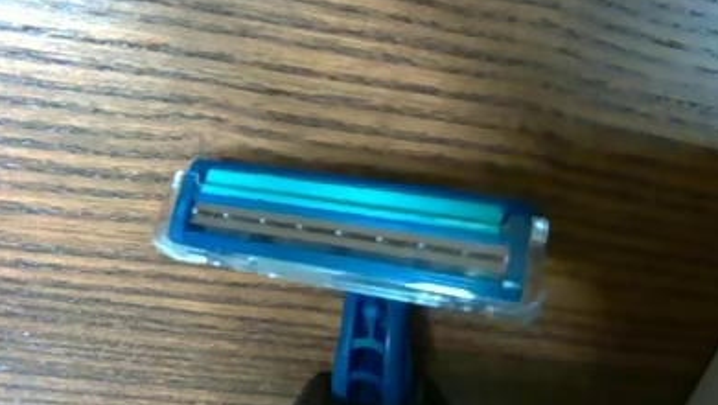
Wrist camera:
how far away is the spot at pixel (459, 61) from the razor seen at (358, 240)
about 1.0 inches

Taking depth into account, what's the distance between the spot at pixel (54, 264) and the spot at pixel (376, 127)?
about 1.9 inches

Compute the depth of the razor seen at (358, 240) in camera coordinates.
about 3.0 inches

What's the camera's distance to the spot at pixel (201, 358)?
about 3.7 inches

Work out how far the spot at pixel (459, 61) is from the camera's viewpoint.
about 2.9 inches

If I drew a straight line from the spot at pixel (201, 358) to the spot at pixel (267, 107), how long would it be?
about 1.7 inches

Quick sanity check: the spot at pixel (227, 358) more than 6.4 inches out from the camera?
no

